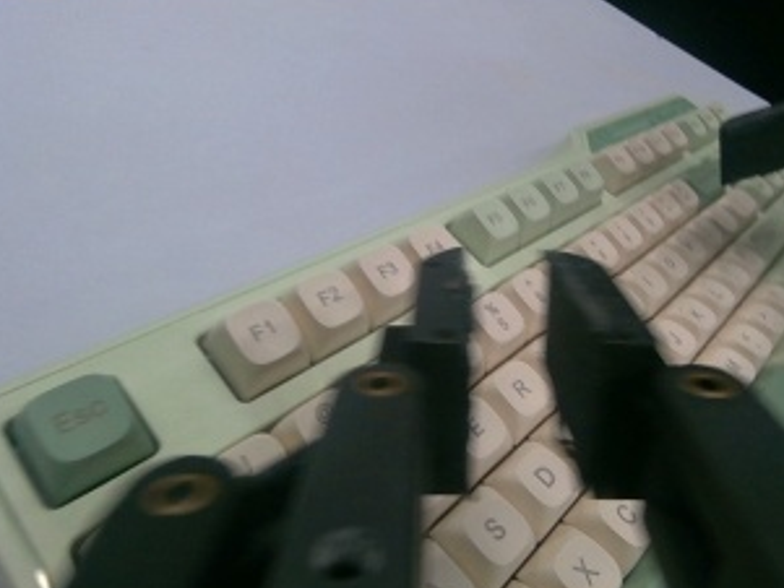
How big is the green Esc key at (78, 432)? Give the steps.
True size ~ 1.9 cm
Opposite edges: (53, 388), (104, 479)
Apparent size = sqrt((104 - 53)**2 + (479 - 388)**2) = 104 px
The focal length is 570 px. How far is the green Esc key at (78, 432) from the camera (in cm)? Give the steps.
Depth = focal length * true size / apparent size = 570 * 1.9 / 104 = 10.4 cm
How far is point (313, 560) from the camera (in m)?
0.049
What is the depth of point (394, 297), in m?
0.146
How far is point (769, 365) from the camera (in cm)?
19.3
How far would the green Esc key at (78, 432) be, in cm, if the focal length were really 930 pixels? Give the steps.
Depth = focal length * true size / apparent size = 930 * 1.9 / 104 = 17.0 cm
